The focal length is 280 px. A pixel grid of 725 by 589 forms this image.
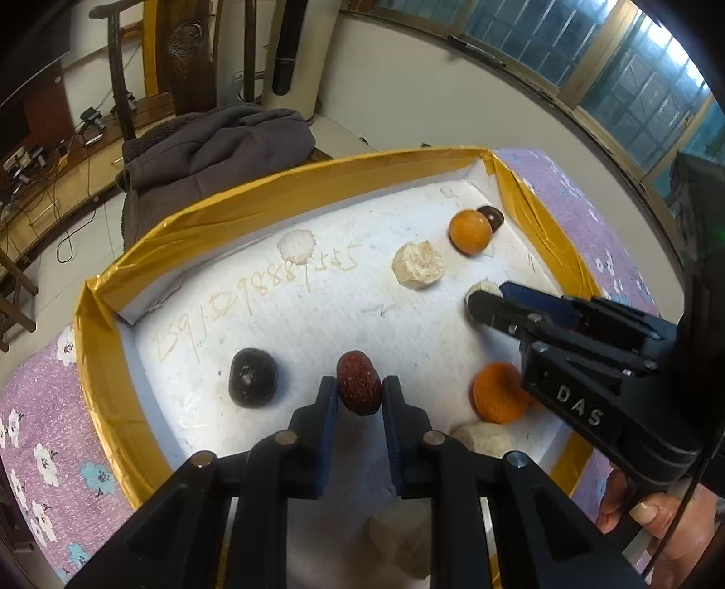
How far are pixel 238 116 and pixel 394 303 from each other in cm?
66.3

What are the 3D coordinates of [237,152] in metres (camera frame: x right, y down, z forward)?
(-0.254, -0.338, 0.478)

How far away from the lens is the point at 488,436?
0.114 meters

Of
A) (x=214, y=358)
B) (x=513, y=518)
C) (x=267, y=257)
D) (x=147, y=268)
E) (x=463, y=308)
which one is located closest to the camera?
(x=513, y=518)

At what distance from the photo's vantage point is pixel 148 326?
11.2 cm

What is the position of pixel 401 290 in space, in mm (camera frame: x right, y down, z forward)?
(25, -13, 162)

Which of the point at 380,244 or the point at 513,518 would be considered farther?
the point at 380,244

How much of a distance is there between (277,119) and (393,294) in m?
0.665

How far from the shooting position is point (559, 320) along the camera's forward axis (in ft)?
0.421

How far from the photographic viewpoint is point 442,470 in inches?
2.48

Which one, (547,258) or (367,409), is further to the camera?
(547,258)

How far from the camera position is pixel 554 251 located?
20.4cm

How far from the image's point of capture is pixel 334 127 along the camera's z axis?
5.128 ft

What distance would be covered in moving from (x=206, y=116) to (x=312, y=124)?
1347 millimetres

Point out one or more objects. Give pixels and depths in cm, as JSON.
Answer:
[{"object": "red date", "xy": [358, 382], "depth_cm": 11.7}, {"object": "orange", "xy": [470, 232], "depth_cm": 17.3}, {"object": "dark plum", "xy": [253, 377], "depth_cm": 10.4}, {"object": "pale chunk", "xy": [418, 270], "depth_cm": 15.5}, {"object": "tray", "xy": [150, 235], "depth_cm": 8.8}]

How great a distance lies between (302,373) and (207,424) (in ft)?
0.172

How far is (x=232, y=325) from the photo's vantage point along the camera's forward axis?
126 mm

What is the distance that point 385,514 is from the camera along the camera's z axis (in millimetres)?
102
